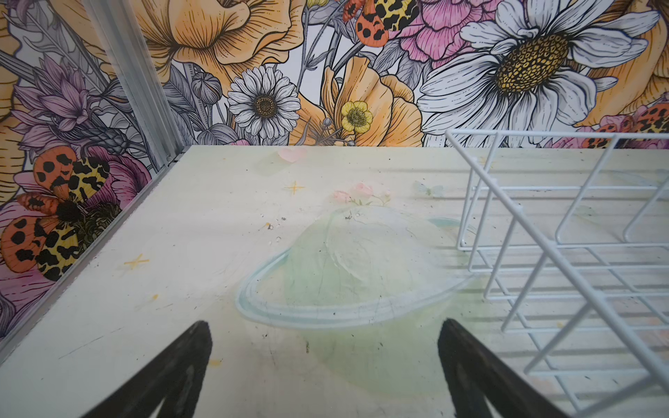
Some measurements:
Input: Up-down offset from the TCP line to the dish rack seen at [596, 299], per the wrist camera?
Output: up: 1.3 centimeters
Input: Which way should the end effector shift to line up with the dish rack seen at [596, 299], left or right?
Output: right
